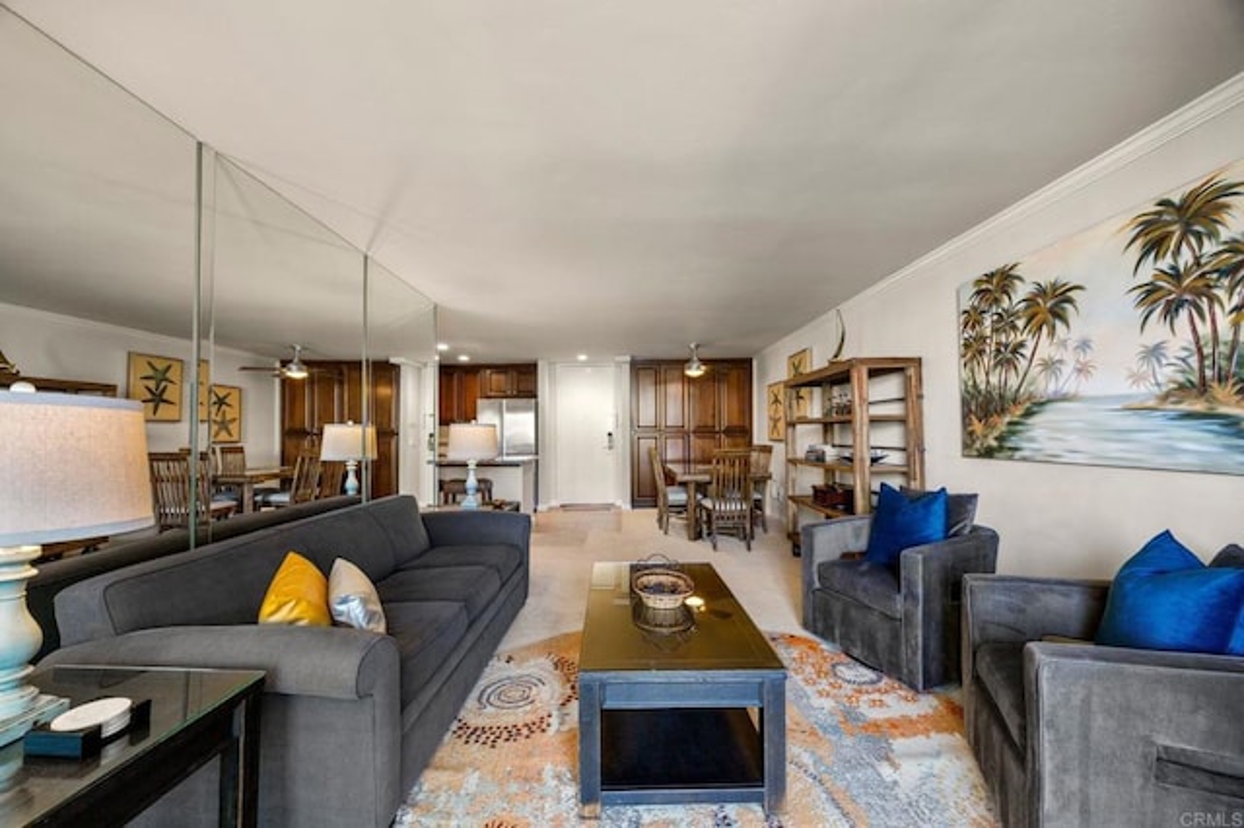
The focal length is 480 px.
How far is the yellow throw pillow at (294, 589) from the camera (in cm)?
153.4
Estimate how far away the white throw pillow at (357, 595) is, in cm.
162.2
